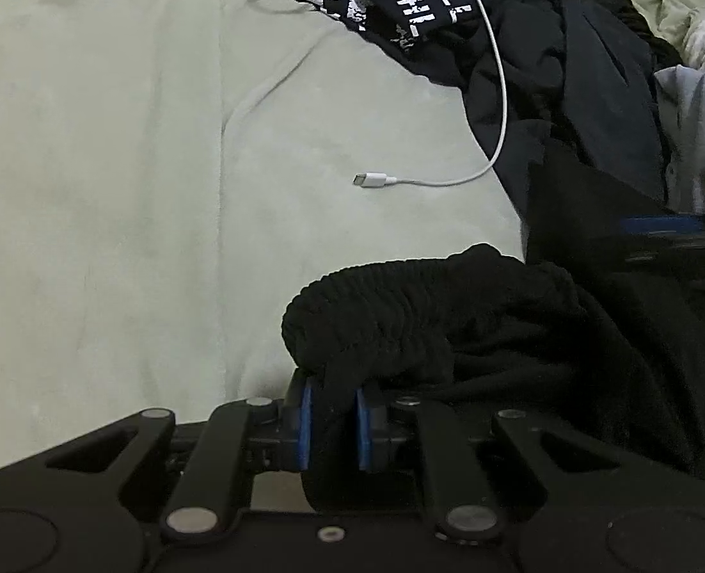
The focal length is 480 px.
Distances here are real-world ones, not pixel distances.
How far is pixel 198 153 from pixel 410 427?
0.866 feet

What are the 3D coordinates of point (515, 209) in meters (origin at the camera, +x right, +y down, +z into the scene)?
(0.146, -0.068, 0.408)

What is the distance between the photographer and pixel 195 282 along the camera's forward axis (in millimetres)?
273

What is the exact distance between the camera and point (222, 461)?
0.249 ft

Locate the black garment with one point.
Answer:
[461, 311]

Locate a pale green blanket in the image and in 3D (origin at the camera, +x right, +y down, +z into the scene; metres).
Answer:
[77, 132], at (-0.187, -0.103, 0.275)

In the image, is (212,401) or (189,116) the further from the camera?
(189,116)

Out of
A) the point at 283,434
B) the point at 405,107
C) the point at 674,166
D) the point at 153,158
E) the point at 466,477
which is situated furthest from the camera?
the point at 674,166

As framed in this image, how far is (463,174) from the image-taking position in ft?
1.305

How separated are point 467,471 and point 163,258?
0.795 ft

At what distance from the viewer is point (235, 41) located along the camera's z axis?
13.98 inches

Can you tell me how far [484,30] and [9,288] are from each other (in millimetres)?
456

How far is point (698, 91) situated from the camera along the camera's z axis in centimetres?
41.4

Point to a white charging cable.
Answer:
(503, 81)

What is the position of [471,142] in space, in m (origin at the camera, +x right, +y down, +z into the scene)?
(0.111, -0.131, 0.418)

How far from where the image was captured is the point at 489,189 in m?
0.404

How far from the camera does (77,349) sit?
0.771ft

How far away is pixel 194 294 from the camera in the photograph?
0.887 feet

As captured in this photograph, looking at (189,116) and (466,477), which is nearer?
(466,477)

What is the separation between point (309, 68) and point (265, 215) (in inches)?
6.13
